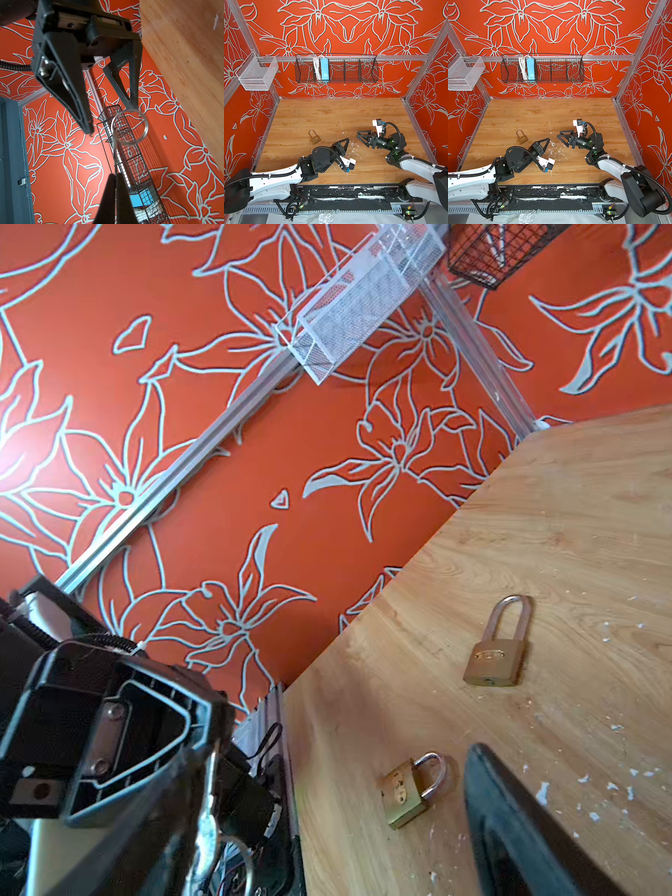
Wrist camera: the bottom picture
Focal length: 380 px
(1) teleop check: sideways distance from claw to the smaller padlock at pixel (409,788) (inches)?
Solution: right by 2.9 in
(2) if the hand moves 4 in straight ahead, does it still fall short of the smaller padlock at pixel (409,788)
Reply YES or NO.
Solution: YES
